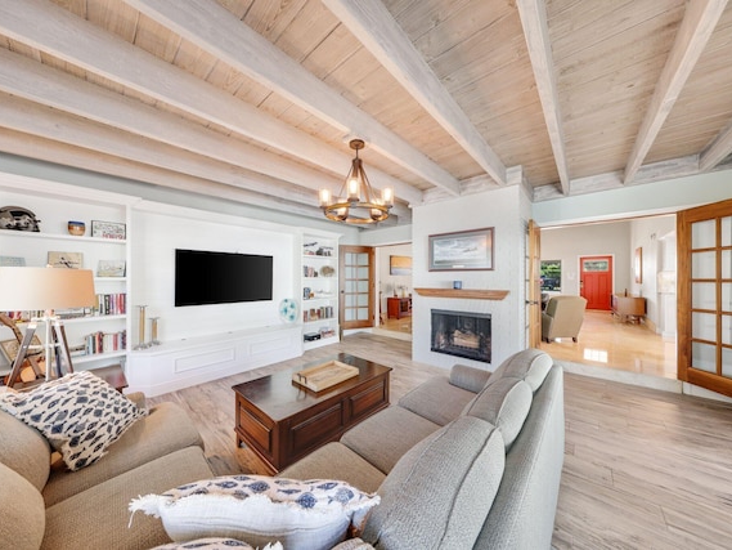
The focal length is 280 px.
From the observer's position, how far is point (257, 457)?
191cm

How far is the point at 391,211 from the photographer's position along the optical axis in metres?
5.01

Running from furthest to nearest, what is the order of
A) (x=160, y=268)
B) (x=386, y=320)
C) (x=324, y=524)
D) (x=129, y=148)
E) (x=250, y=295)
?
(x=386, y=320), (x=250, y=295), (x=160, y=268), (x=129, y=148), (x=324, y=524)

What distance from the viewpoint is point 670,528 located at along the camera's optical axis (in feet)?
4.72

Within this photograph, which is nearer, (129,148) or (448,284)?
(129,148)

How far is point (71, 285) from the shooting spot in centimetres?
177

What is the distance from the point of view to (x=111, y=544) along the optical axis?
2.89 ft

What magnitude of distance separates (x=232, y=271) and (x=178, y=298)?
2.46 ft

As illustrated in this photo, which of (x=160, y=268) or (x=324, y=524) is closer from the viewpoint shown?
(x=324, y=524)

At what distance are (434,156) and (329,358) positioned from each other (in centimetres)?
234

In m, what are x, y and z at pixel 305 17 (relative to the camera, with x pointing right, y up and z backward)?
(-0.29, 1.24, -1.35)

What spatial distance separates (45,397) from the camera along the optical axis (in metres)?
1.25

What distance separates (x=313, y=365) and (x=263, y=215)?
9.54ft

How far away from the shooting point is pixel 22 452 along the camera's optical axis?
3.35 ft

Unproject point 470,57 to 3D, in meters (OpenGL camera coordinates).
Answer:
(0.60, 1.25, -1.60)

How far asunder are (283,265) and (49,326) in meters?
3.01

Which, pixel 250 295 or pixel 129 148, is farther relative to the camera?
pixel 250 295

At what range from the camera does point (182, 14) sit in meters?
1.17

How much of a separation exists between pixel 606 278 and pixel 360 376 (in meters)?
9.29

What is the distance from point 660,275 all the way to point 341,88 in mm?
7040

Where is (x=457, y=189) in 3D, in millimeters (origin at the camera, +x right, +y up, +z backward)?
(1173, 1094, -3599)

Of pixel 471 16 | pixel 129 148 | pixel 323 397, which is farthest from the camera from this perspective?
pixel 129 148

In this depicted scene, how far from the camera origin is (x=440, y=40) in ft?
4.90
